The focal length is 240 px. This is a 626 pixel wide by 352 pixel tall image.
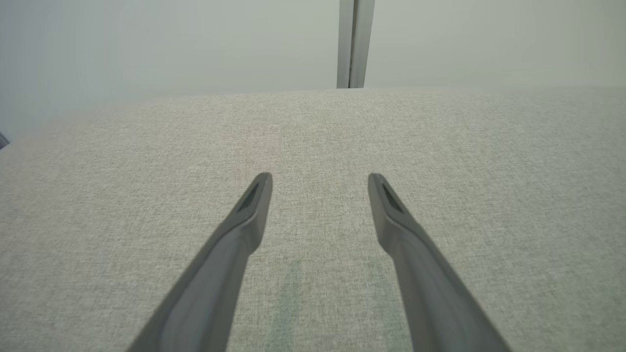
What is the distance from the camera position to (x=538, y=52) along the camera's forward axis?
0.637 m

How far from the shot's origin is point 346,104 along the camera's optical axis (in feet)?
0.974

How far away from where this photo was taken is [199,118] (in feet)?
0.925

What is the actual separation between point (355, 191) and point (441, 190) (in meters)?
0.066

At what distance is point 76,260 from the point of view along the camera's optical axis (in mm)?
146

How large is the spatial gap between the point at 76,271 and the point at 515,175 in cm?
32.8

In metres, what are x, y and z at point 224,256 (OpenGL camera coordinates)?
(-0.026, -0.026, -0.066)

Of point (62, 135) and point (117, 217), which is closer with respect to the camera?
point (117, 217)

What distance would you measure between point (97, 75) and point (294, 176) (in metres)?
0.671

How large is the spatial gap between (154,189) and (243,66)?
48.1 centimetres

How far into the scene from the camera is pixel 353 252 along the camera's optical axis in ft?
0.490

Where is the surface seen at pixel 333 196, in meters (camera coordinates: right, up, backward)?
(0.013, -0.023, -0.182)

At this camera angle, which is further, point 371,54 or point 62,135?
point 371,54

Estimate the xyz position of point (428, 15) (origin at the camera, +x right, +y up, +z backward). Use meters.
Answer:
(0.266, 0.358, -0.557)

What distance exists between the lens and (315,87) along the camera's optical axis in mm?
641

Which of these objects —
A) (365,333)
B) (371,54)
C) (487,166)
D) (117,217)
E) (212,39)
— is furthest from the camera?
(371,54)

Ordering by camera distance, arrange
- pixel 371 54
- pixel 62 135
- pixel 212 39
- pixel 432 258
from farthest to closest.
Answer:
pixel 371 54 → pixel 212 39 → pixel 62 135 → pixel 432 258

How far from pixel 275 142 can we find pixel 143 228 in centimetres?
12.9

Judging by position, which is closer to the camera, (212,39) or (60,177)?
(60,177)

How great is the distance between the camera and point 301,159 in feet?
0.702

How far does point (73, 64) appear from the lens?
529 mm

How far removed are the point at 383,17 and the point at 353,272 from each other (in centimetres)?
60.0

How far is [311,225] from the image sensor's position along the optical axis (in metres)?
0.163
